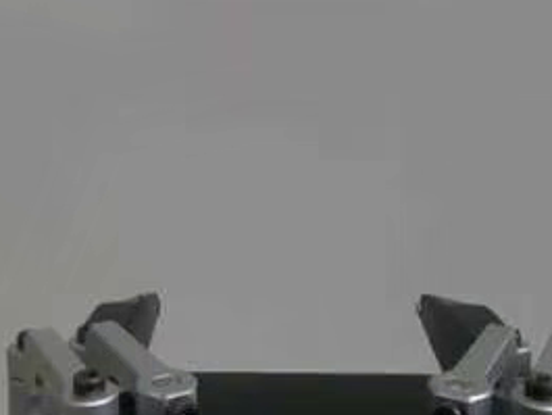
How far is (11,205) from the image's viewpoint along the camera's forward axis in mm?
615

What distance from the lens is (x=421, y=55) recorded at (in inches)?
17.98

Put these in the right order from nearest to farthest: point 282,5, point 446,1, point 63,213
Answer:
1. point 446,1
2. point 282,5
3. point 63,213

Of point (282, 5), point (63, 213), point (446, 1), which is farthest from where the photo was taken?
point (63, 213)

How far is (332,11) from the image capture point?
48.2cm

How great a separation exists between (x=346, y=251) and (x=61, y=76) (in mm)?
298

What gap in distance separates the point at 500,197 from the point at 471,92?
70mm

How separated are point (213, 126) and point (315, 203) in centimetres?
10.3

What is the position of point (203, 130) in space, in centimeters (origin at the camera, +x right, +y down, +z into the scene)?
(-5.7, -6.1, 53.0)

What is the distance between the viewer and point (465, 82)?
445 mm

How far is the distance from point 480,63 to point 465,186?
0.081 m

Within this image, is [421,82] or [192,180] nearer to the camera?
[421,82]

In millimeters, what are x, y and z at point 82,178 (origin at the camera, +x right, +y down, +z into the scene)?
(-166, -26, 581)

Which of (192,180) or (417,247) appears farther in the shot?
(192,180)

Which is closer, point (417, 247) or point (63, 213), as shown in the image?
point (417, 247)

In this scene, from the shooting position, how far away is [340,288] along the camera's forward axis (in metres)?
0.487

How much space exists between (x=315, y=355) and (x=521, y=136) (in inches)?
8.13

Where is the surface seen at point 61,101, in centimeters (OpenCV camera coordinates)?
(-18.9, -9.4, 58.9)

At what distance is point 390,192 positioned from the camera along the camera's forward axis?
1.542 feet

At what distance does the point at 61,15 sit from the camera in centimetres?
58.6

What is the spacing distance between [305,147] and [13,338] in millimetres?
326

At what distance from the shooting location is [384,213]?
0.472 m

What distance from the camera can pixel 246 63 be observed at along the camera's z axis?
512mm
